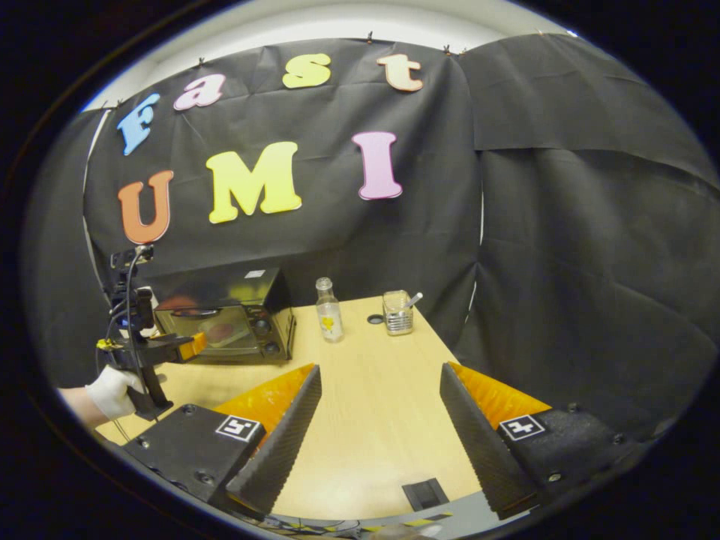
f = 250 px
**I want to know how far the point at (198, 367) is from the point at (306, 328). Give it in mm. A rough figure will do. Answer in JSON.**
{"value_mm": 353}

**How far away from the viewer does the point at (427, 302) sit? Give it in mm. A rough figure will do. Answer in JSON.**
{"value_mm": 952}

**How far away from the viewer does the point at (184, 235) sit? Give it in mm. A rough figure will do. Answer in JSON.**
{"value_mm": 674}

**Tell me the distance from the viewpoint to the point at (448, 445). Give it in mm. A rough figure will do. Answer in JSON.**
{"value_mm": 269}

